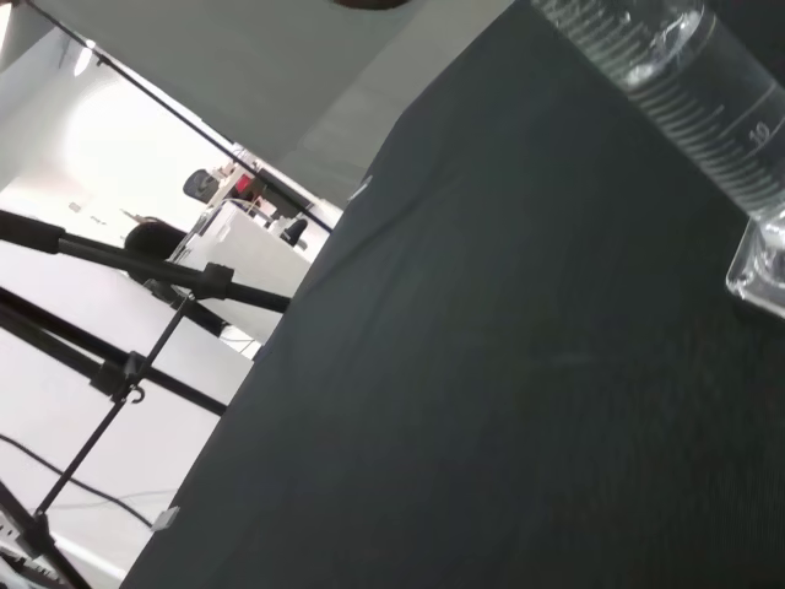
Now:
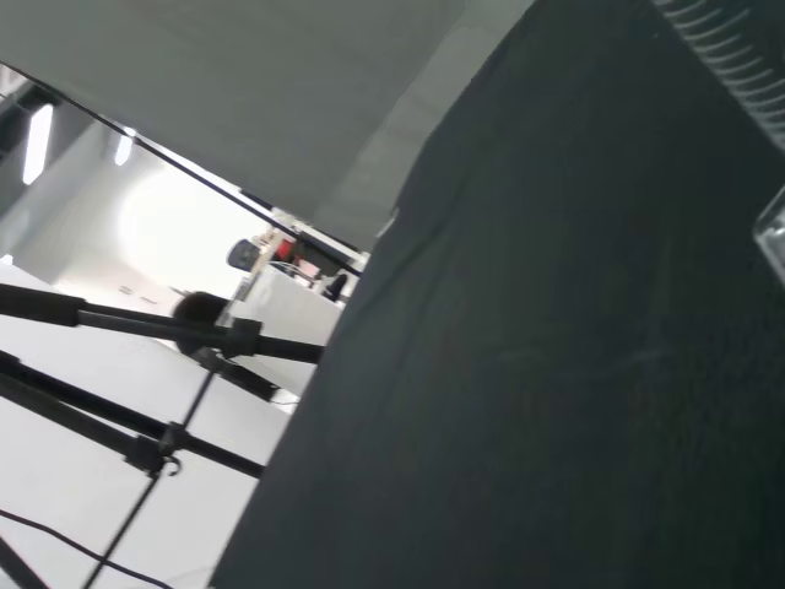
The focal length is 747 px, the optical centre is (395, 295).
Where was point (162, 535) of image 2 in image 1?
[102, 456]
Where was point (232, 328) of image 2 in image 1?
[205, 271]
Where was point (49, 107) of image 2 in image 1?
[9, 6]
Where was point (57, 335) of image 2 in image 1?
[9, 250]
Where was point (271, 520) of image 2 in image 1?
[236, 452]
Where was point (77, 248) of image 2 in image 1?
[27, 158]
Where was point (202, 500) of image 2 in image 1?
[145, 426]
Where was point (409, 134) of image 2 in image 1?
[383, 89]
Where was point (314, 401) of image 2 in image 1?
[279, 354]
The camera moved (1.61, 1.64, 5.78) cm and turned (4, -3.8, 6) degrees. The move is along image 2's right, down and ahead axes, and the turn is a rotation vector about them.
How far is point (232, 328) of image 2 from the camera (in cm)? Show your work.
In image 1: (205, 271)
Lens distortion: small
Corrected for the turn = (205, 271) rotated by (-4, 3.8, -6) degrees = (258, 340)
Parallax in x = 258 - 232 = 26 px
Pixels from centre = 258 - 395 = -137 px
Depth = (focal length * move right - pixels from centre * move ahead) / parallax = (747 * 1.61 - (-137) * 5.78) / 26 = (1202.67 - (-791.86)) / 26 = 1994.53 / 26 = 76.7 cm
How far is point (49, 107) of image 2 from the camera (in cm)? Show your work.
In image 1: (9, 6)
Lens distortion: small
Corrected for the turn = (9, 6) rotated by (-4, 3.8, -6) degrees = (54, 109)
Parallax in x = 54 - 49 = 5 px, too small to triangulate
Estimated depth ~ 765.3 cm
